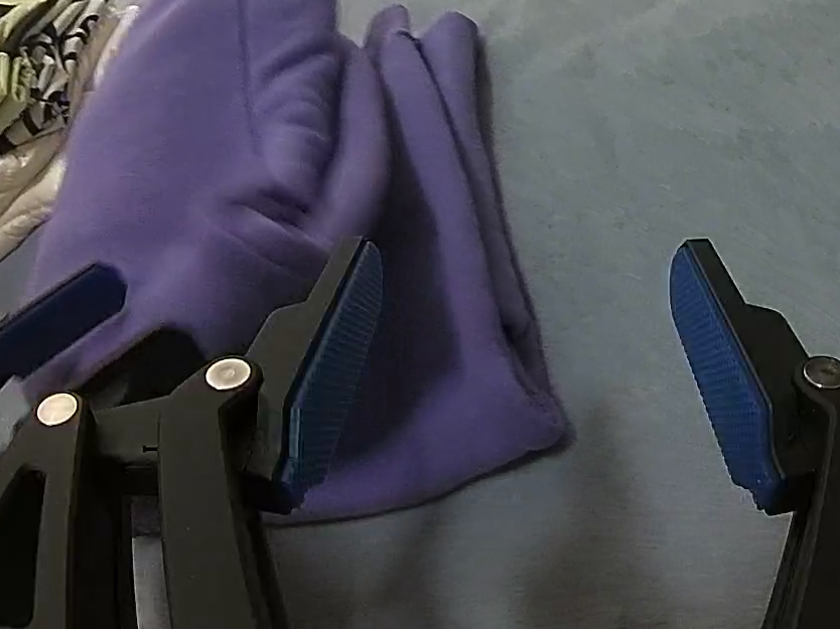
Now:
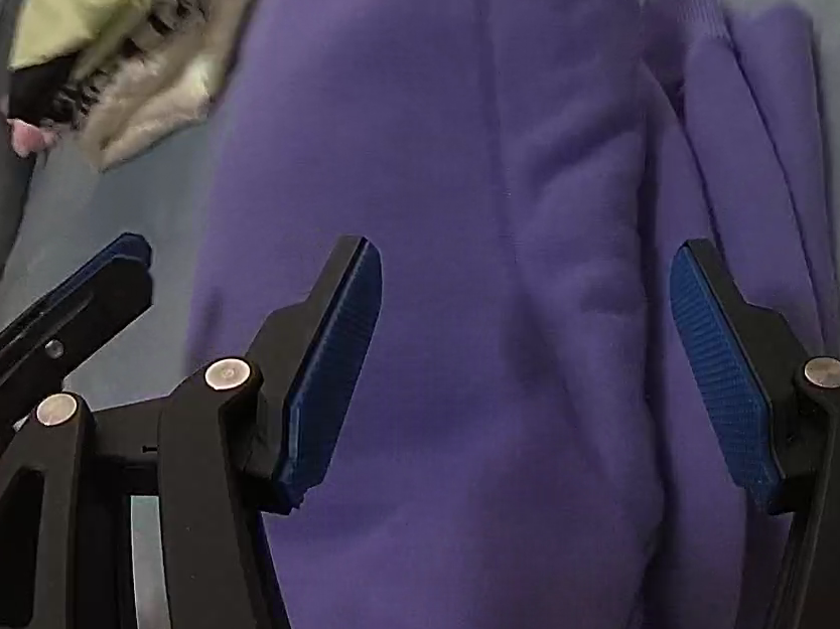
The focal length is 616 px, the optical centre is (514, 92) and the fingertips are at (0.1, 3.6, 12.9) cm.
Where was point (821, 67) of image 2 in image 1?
[483, 53]
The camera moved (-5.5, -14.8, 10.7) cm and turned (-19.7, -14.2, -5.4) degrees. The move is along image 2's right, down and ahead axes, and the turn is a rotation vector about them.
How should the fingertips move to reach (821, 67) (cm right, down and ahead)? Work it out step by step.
Same point in image 1: (483, 53)
Lens distortion: large, but it mostly cancels out here
Without the rotation = (483, 53) rotated by (19.7, 14.2, 5.4) degrees = (658, -173)
Shift in y = -173 - 67 = -240 px
Pixels from centre = -173 - 92 = -265 px
Depth = (focal length * move down - pixels from centre * move ahead) / shift = (616 * (-14.8) - (-265) * 10.7) / (-240) = (-9116.8 - (-2835.5)) / (-240) = -6281.3 / (-240) = 26.2 cm
Right of the camera ~ 14.3 cm
Down from the camera ~ -1.1 cm
From the fingertips = (right, down, depth) - fingertips = (14.3, -1.1, 26.2) - (0.1, 3.6, 12.9) = (14.2, -4.7, 13.3) cm
Between the fingers? no
